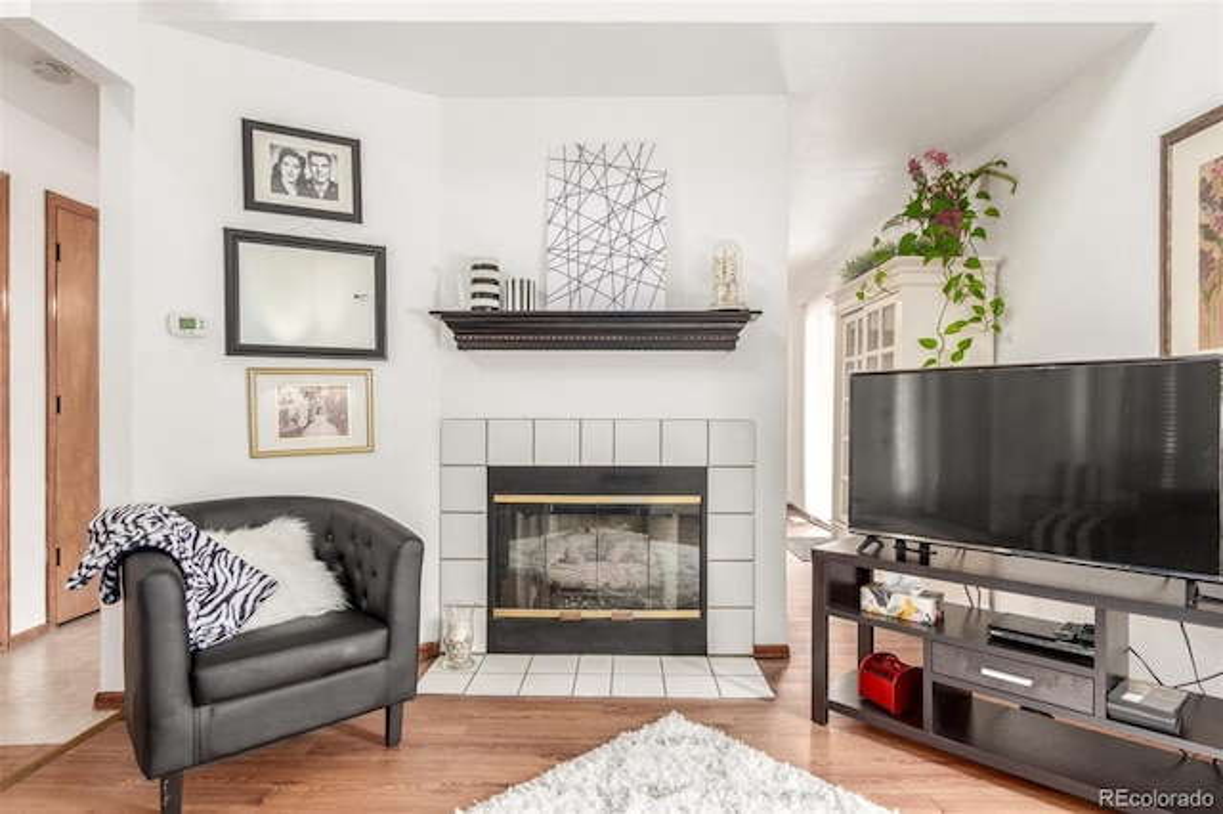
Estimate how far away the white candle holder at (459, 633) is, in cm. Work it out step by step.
Edges: (461, 604), (460, 670)
Real size ≈ 27.2 cm
Size in pixels = √((461 - 460)² + (670 - 604)²) = 66 px
Focal length ≈ 670 px
Distance from the camera = focal length · real size / size in pixels = 670 · 27.2 / 66 = 276.1 cm
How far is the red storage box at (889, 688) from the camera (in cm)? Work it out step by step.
Edges: (890, 652), (890, 714)
Real size ≈ 21.0 cm
Size in pixels = 714 - 652 = 62 px
Distance from the camera = focal length · real size / size in pixels = 670 · 21.0 / 62 = 226.9 cm
